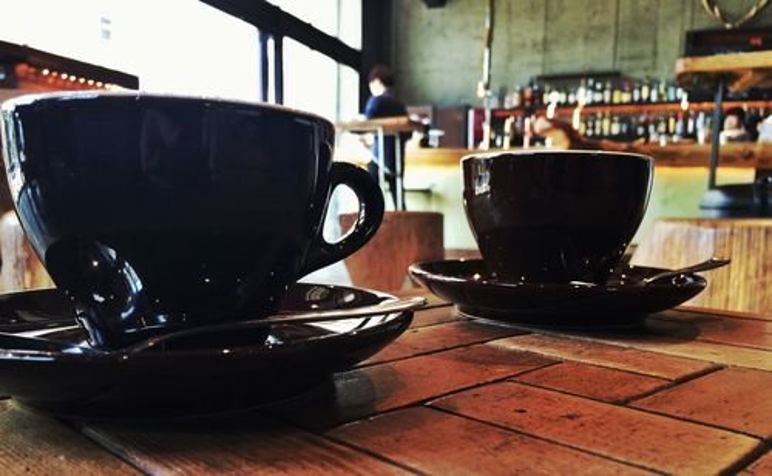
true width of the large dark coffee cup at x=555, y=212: 8.8 cm
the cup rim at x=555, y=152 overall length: 9.5 cm
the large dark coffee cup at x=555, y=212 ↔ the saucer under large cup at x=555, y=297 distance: 4.8 cm
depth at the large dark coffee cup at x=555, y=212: 53.9 cm
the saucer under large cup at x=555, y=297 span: 13.6 cm
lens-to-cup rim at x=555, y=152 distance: 53.2 cm
